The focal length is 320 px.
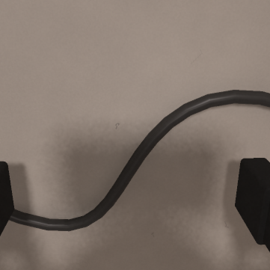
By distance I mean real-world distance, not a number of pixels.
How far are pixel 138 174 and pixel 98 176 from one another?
17 mm

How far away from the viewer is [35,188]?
0.478ft

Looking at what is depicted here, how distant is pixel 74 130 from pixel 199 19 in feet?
0.214

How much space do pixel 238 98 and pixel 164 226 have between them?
2.76 inches

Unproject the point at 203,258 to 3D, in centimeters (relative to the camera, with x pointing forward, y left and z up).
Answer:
(16.4, -3.5, -6.2)

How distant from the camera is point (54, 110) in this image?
0.131 metres

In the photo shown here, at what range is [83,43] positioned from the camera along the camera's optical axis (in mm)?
121

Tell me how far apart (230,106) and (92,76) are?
0.057 m

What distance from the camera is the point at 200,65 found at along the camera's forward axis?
0.125m

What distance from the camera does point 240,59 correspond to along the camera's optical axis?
0.408ft

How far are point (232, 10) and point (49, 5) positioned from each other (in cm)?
6.6

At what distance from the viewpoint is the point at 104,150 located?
0.455ft

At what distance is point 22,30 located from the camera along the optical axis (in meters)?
0.118

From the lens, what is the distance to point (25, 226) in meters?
0.154

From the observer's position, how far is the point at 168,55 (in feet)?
0.404

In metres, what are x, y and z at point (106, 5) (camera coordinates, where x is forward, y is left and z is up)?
(0.116, 0.010, 0.046)

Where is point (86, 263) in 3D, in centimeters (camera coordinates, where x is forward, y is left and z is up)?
(16.4, 2.5, -6.5)
